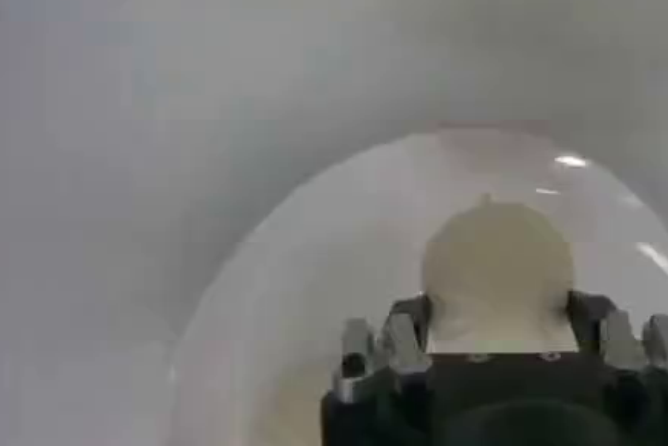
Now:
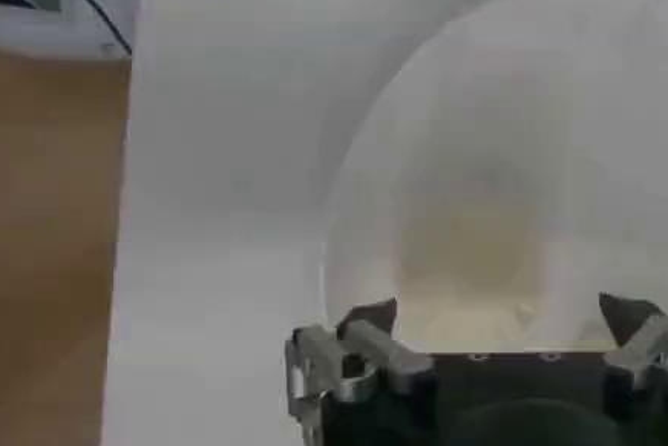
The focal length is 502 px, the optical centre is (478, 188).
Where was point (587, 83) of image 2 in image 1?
[430, 233]
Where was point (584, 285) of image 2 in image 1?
hidden
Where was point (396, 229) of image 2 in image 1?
[250, 407]
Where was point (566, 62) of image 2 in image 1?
[405, 217]
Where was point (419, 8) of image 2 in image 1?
[252, 186]
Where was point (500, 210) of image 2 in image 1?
hidden
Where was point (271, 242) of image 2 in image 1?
[120, 441]
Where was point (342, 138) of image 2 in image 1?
[186, 324]
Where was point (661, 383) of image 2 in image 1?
on the gripper
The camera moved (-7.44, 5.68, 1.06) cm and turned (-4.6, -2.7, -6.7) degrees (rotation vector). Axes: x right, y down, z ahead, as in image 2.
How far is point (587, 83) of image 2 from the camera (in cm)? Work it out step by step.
In image 1: (430, 233)
Lens distortion: small
Without the rotation = (430, 233) rotated by (4.6, 2.7, 6.7) degrees = (451, 188)
Parallax in x = 451 - 587 = -136 px
Pixels from centre = 451 - 478 = -27 px
Depth = (focal length * move right - pixels from centre * move ahead) / parallax = (502 * (-7.44) - (-27) * 1.06) / (-136) = (-3734.88 - (-28.62)) / (-136) = -3706.26 / (-136) = 27.3 cm
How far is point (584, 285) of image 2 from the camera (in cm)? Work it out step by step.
In image 1: hidden, so can't triangulate
Depth ~ 28.4 cm
